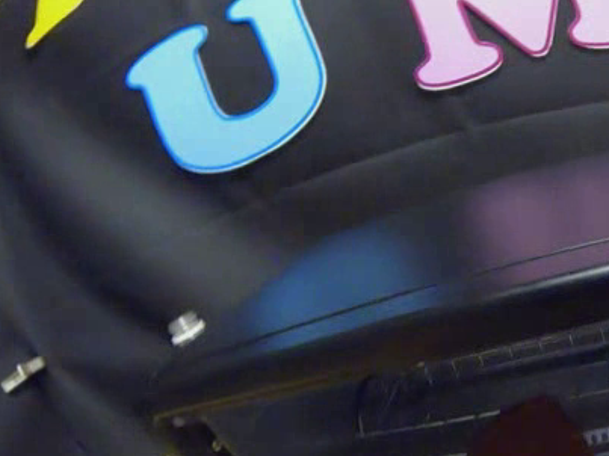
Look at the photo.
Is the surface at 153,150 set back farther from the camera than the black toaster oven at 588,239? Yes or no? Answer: yes
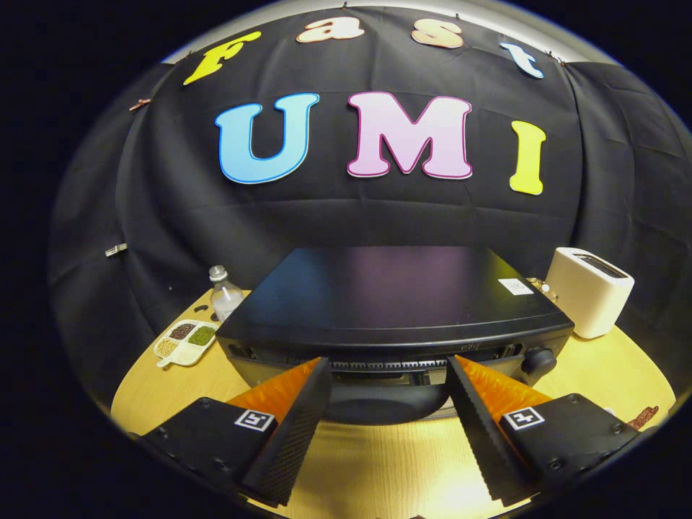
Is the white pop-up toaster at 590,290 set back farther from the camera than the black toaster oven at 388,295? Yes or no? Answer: yes
